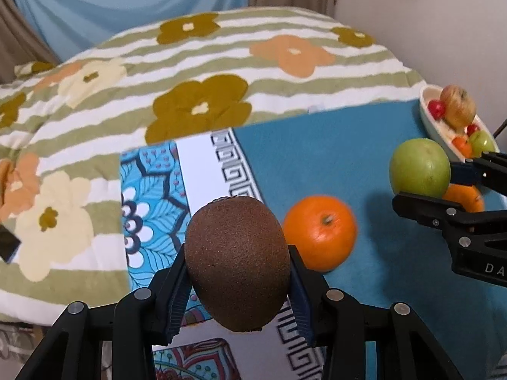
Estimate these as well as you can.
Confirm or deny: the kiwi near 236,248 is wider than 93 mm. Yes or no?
No
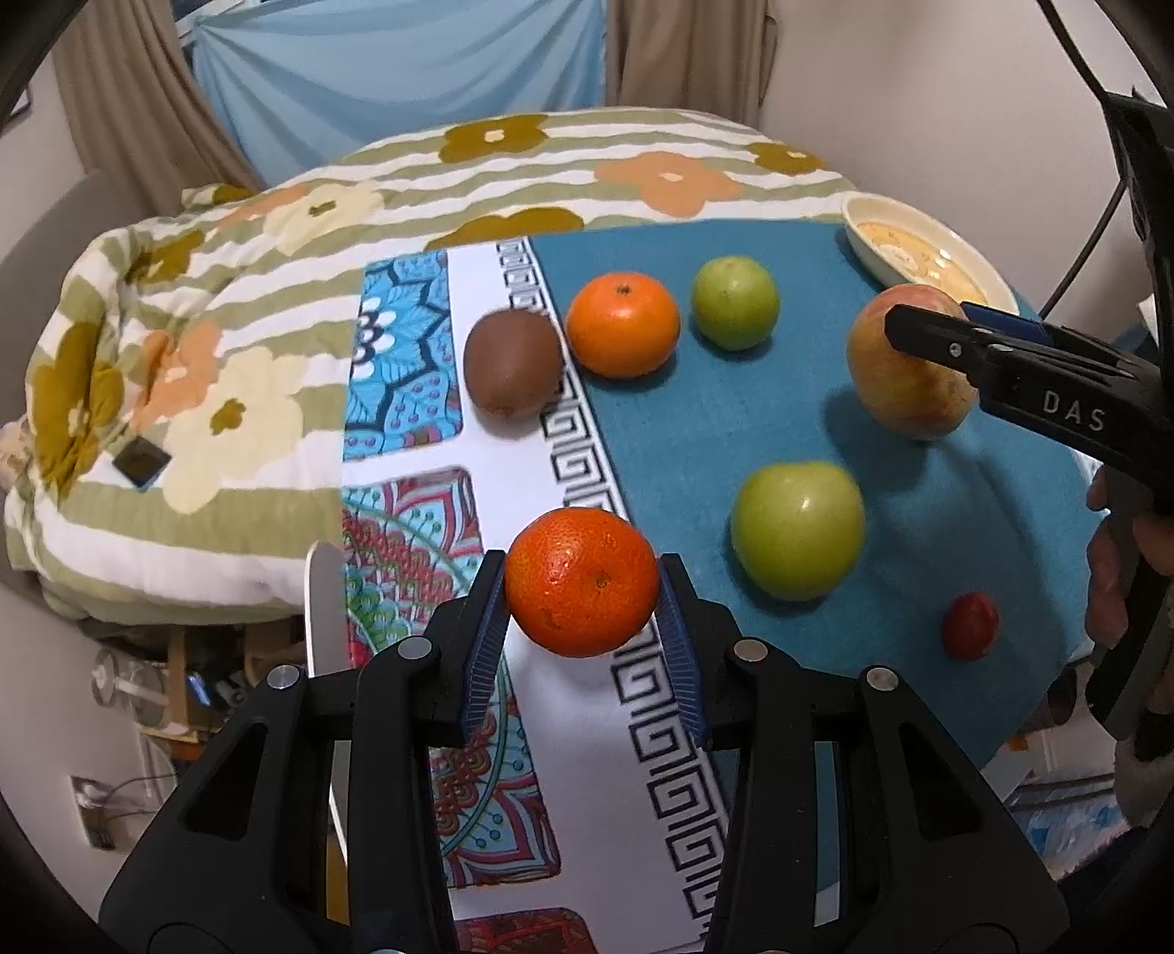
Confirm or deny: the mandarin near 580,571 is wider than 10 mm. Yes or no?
Yes
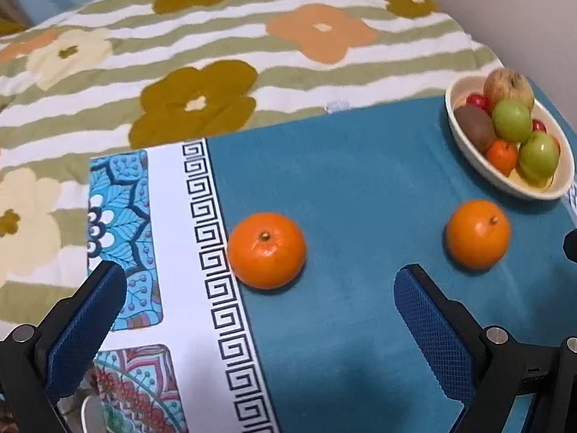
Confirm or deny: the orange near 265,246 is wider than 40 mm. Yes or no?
Yes
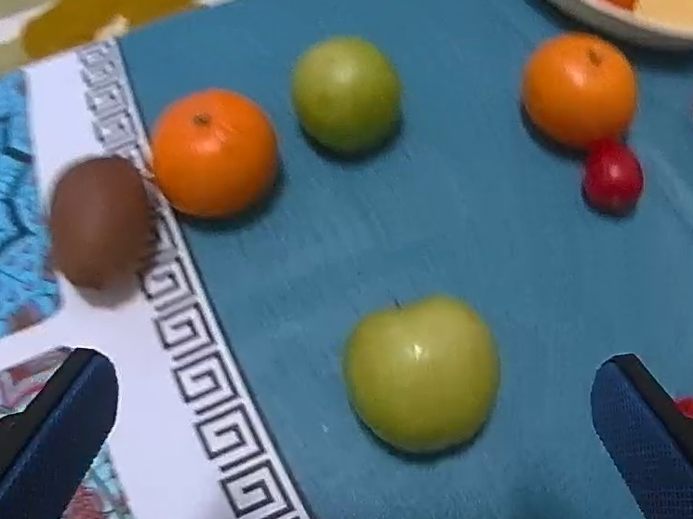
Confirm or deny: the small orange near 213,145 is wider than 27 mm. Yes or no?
Yes
